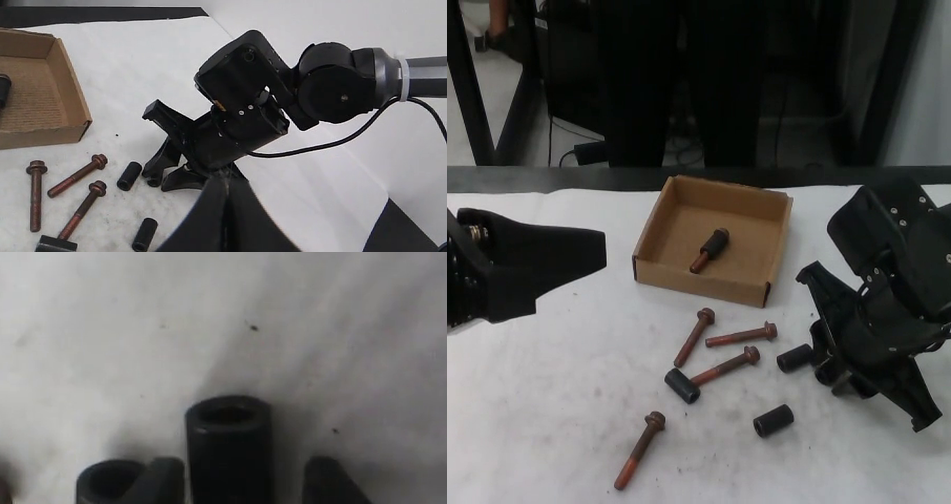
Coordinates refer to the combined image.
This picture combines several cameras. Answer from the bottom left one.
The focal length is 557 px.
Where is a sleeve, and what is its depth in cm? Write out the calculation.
Position in the image: (232, 488)
Edges: (190, 488), (274, 484)
Apparent span = sqrt((274 - 190)**2 + (488 - 484)**2) = 84 px
Actual span ~ 1.8 cm
Distance = focal length * actual span / apparent span = 557 * 1.8 / 84 = 11.9 cm
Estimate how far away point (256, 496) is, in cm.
11.6
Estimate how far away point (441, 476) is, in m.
0.115
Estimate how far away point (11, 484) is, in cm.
15.1
